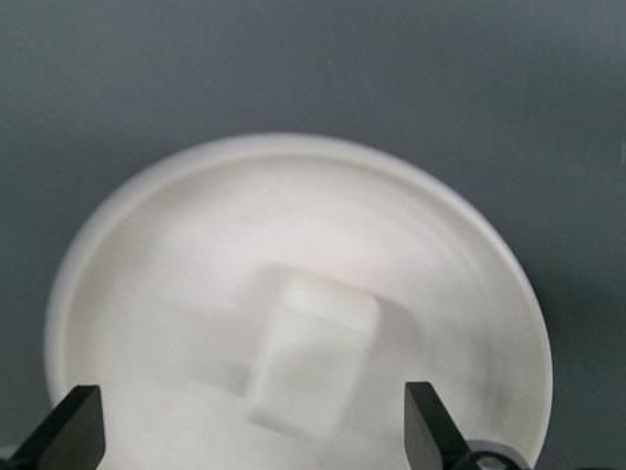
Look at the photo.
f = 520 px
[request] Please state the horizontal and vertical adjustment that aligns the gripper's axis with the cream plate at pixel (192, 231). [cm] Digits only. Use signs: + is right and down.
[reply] (-3.0, -5.3)
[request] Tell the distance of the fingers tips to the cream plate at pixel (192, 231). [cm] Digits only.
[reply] 8.4
